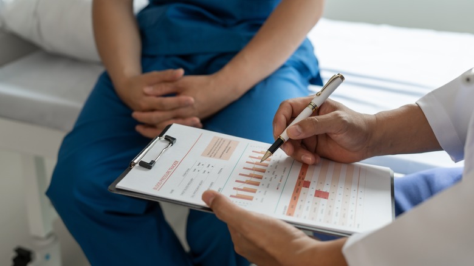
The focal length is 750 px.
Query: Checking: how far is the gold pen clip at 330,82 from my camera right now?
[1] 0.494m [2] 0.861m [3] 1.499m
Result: 2
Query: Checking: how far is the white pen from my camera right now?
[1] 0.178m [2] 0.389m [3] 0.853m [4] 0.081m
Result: 3
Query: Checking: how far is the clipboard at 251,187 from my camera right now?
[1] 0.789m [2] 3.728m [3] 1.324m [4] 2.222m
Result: 1
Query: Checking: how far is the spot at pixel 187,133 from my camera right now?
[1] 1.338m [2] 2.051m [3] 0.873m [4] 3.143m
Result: 3
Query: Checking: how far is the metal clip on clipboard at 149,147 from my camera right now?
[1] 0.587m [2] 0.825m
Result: 2
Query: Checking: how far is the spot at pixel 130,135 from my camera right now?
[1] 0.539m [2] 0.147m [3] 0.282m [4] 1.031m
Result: 4
